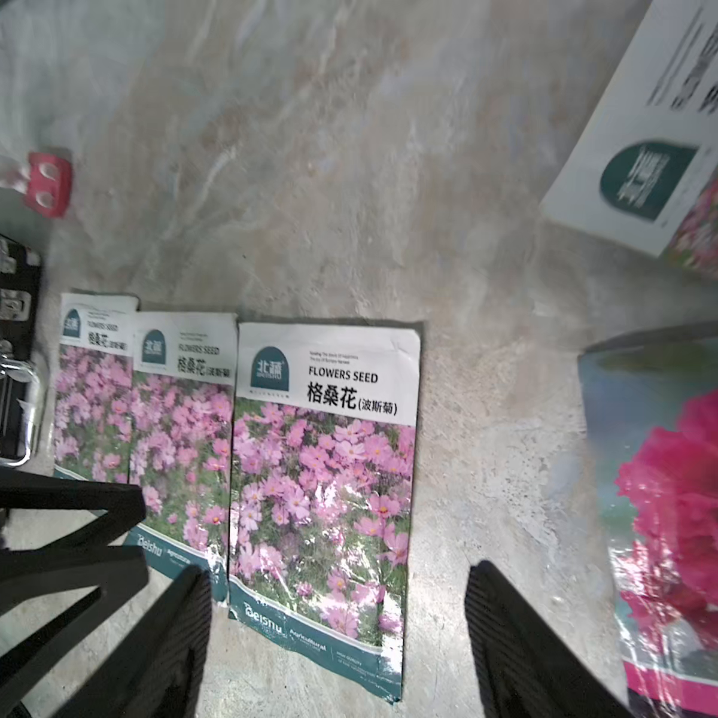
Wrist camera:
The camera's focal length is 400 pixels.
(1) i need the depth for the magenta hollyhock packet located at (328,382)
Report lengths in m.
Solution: approximately 0.213 m
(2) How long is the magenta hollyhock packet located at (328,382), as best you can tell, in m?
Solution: approximately 0.168 m
